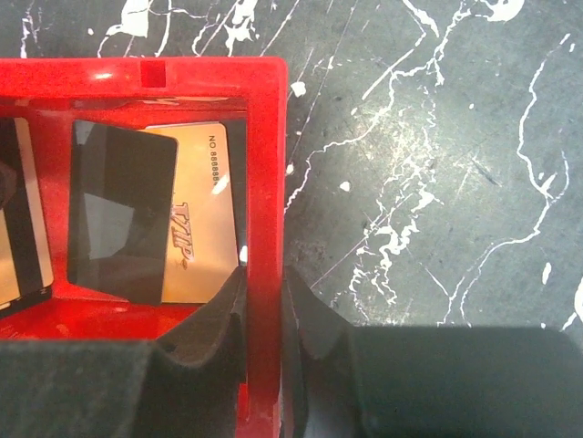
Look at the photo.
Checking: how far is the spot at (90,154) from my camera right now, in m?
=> It's about 0.179 meters away.
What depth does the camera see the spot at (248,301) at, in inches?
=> Maybe 4.7 inches.
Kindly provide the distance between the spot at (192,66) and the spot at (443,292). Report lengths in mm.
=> That's roughly 155 millimeters.
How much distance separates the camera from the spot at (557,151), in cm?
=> It's 17.8 centimeters away.
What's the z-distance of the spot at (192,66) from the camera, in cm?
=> About 10.3 centimeters from the camera.
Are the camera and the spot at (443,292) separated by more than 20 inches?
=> no
